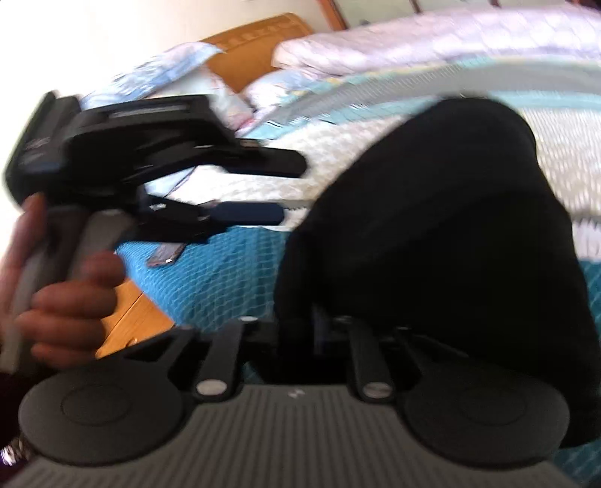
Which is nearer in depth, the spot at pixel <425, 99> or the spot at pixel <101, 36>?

The spot at pixel <425, 99>, it seems.

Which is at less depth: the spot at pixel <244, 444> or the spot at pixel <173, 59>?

The spot at pixel <244, 444>, by the look of it.

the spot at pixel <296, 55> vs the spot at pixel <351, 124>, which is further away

The spot at pixel <296, 55> lies farther out.

